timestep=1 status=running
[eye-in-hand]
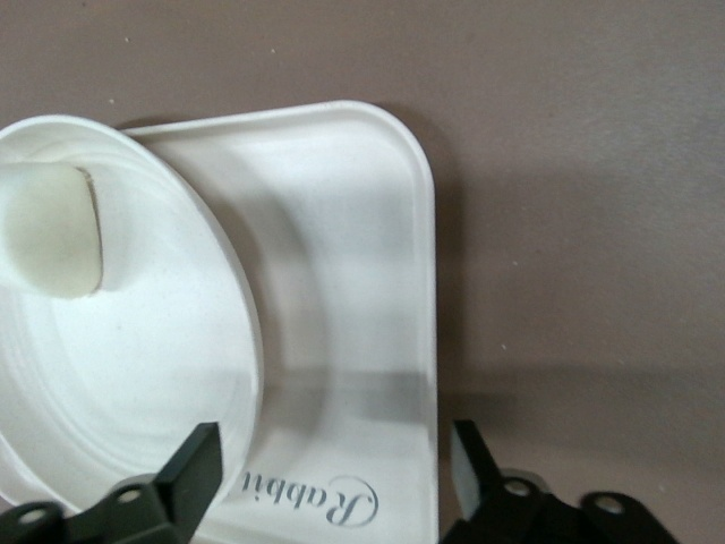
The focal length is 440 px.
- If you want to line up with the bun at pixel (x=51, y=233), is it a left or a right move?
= left
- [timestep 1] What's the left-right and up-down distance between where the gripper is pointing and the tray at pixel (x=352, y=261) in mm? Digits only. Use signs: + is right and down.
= 6, -63
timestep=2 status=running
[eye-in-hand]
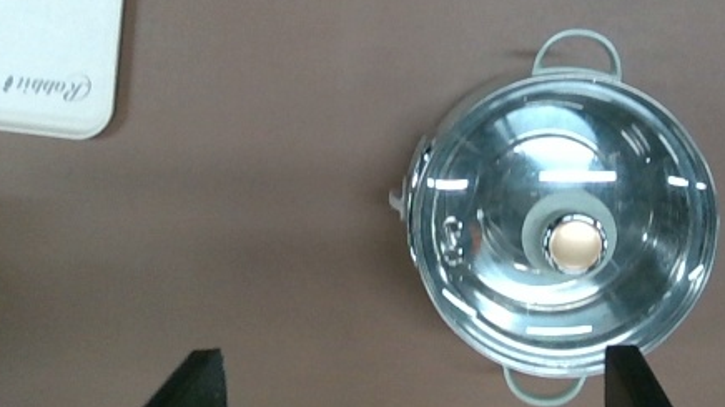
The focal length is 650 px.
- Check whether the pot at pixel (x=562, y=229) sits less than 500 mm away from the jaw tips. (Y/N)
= Y
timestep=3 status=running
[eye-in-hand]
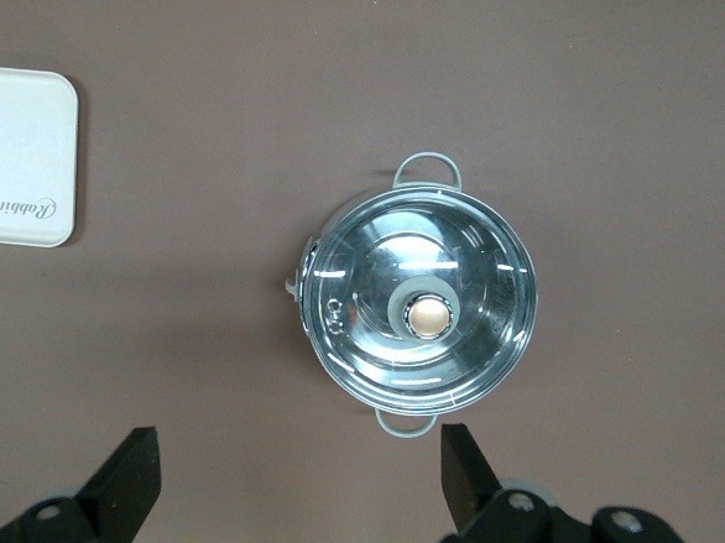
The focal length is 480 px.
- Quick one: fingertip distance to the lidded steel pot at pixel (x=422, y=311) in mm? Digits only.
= 296
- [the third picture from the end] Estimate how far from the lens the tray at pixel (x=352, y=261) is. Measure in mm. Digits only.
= 176
